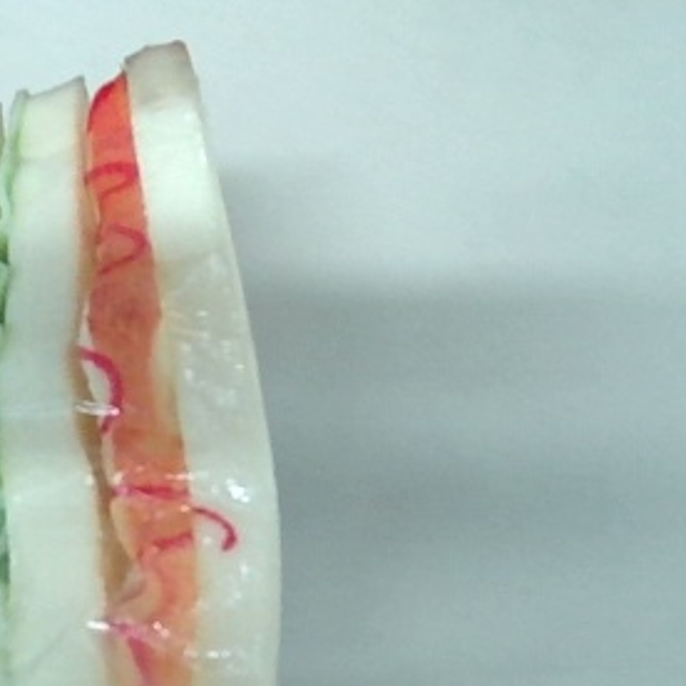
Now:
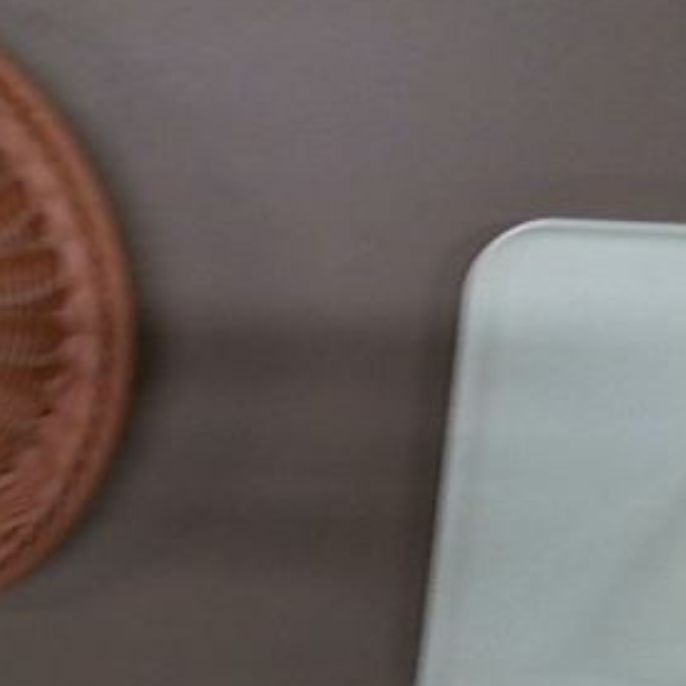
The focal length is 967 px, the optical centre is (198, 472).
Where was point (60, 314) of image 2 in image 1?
out of view
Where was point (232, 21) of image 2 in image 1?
out of view
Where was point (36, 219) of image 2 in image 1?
out of view
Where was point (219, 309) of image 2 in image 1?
out of view
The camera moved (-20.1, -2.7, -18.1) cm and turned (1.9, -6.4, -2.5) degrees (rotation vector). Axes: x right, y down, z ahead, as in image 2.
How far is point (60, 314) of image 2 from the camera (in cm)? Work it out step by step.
Same point in image 1: out of view, so can't triangulate
Depth by eye: about 44.9 cm
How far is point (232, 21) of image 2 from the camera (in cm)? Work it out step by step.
Same point in image 1: out of view, so can't triangulate
Depth by eye: about 41.5 cm
